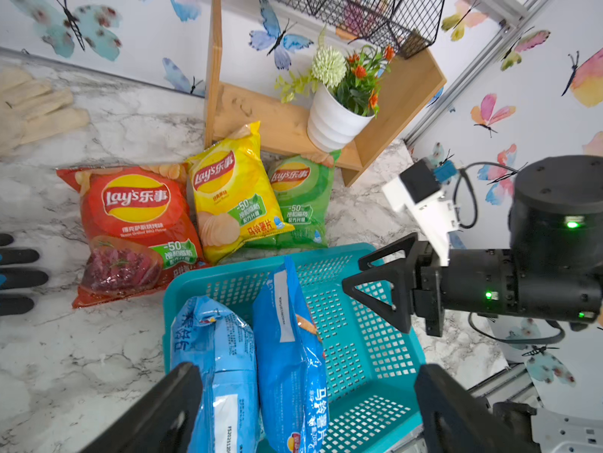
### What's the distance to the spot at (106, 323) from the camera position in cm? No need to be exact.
34

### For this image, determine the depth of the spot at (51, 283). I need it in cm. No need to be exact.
34

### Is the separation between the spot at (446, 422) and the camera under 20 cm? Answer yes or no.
yes

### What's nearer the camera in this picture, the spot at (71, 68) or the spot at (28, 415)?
spot at (28, 415)

